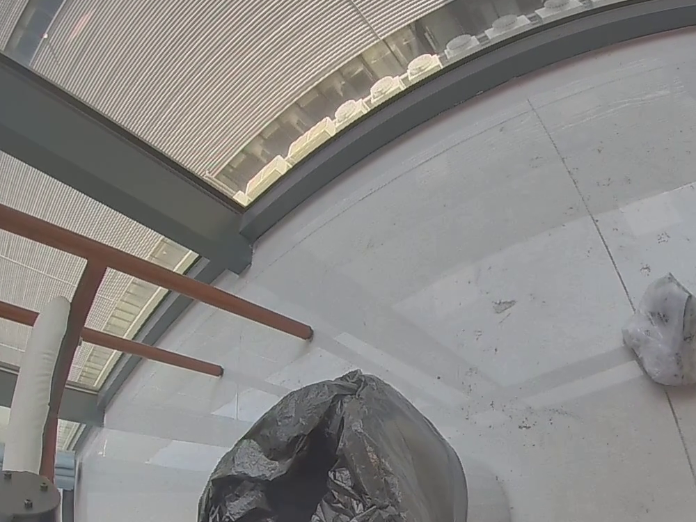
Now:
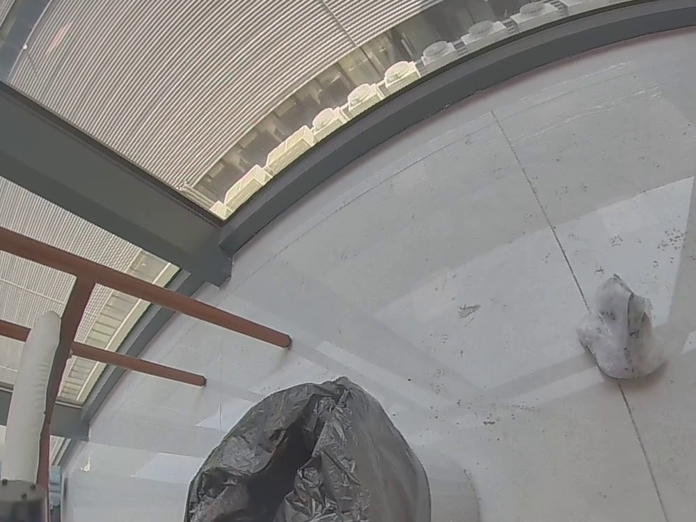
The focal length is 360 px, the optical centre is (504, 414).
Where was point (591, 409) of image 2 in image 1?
[635, 417]
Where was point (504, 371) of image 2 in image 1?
[542, 372]
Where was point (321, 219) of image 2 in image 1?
[346, 207]
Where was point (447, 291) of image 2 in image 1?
[481, 285]
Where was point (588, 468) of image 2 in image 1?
[630, 479]
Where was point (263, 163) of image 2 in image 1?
[285, 153]
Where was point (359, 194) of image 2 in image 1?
[386, 182]
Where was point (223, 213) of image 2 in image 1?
[245, 200]
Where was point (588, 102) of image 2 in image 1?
[629, 92]
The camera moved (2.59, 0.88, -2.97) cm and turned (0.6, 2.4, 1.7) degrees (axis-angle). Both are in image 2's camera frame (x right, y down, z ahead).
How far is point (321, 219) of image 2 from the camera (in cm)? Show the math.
Same point in image 1: (346, 207)
Lens distortion: too large to triangulate
Depth by eye ~ 66.3 cm
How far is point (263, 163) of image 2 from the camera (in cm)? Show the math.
Same point in image 1: (285, 153)
Lens distortion: too large to triangulate
Depth by eye ~ 66.1 cm
